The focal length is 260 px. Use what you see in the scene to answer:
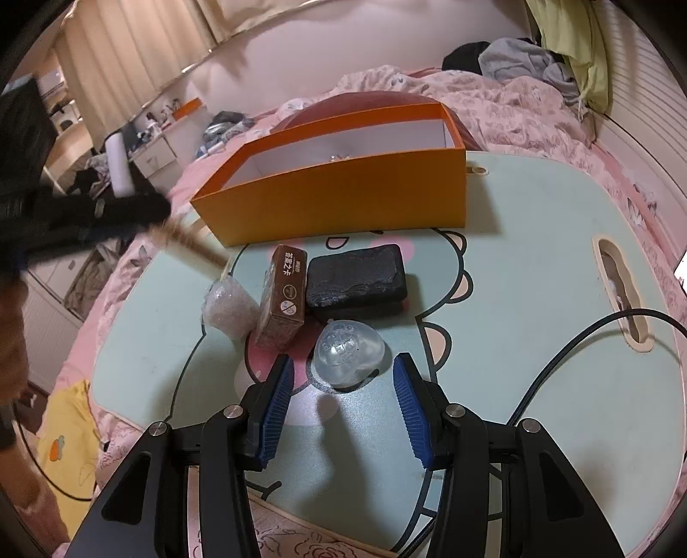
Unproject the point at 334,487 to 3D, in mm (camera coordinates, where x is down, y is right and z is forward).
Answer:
(96, -4, 104)

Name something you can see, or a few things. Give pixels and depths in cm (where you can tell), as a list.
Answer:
- black pouch (356, 275): 14.8 cm
- glossy clear plastic shell (347, 352)

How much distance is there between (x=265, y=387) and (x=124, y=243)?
183.8 cm

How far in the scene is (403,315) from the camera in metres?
0.155

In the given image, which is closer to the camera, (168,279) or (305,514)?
(305,514)

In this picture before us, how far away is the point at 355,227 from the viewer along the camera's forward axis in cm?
20.8

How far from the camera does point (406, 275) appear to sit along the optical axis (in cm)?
17.3

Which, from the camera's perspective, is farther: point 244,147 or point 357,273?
point 244,147

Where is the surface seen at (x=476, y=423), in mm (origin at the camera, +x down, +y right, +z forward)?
(40, 41, 66)

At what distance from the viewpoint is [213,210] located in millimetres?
218

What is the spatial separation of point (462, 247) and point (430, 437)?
0.469 feet

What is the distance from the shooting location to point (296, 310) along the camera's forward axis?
142 millimetres

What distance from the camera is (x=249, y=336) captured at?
0.178m

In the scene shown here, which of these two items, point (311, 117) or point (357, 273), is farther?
point (311, 117)

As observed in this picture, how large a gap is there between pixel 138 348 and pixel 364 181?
0.876ft

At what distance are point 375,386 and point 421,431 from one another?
2.43 inches

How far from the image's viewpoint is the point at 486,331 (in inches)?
5.20

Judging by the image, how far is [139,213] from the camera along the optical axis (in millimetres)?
94
